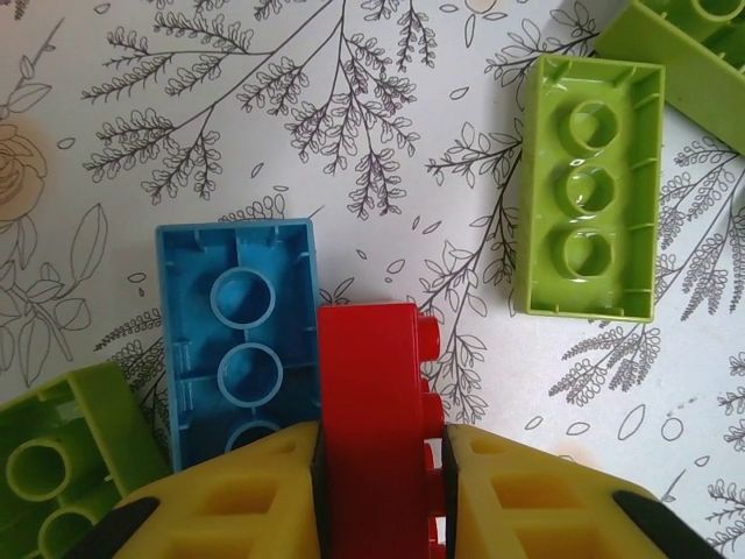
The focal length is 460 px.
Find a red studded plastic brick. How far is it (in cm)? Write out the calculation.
Pixel: (375, 397)
Edges: (321, 430), (444, 430)
Size in pixels = 444 - 321 = 123 px
True size: about 2.3 cm
Depth = focal length * true size / size in pixels = 460 * 2.3 / 123 = 8.6 cm
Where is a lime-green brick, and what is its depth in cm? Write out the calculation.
Pixel: (588, 192)
Edges: (584, 315), (596, 60)
Size in pixels = sqrt((596 - 584)^2 + (315 - 60)^2) = 255 px
True size: about 6.4 cm
Depth = focal length * true size / size in pixels = 460 * 6.4 / 255 = 11.5 cm
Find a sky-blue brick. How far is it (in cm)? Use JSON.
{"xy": [239, 327], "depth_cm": 10.1}
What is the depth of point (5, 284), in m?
0.117
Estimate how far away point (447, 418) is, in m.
0.120
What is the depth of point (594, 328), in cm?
12.2
